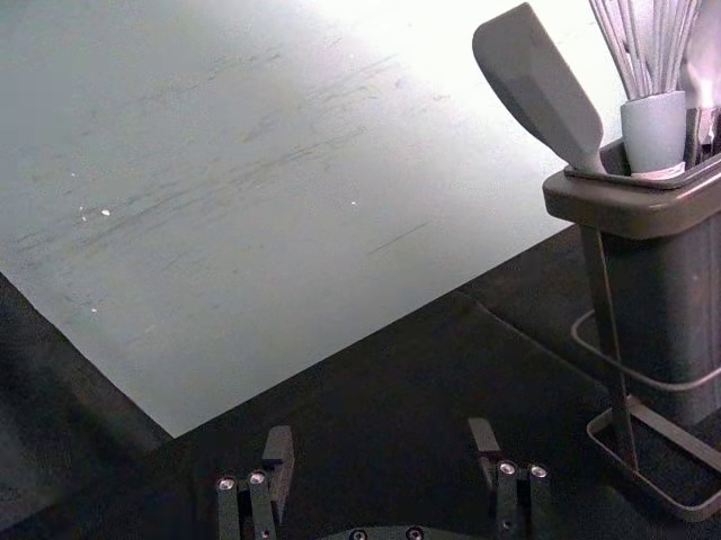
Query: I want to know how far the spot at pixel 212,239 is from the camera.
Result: About 64.8 cm
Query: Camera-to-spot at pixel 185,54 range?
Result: About 57.0 cm
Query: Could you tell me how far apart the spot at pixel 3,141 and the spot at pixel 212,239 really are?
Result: About 26.9 cm
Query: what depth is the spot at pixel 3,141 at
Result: About 53.2 cm
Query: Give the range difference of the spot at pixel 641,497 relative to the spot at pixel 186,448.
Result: About -15.9 cm
